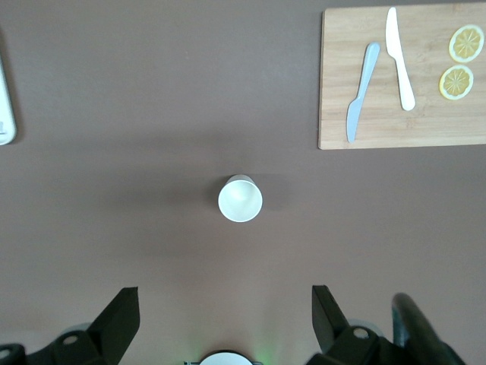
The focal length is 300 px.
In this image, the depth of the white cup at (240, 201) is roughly 551 millimeters.
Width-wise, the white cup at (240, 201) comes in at 78 millimeters.
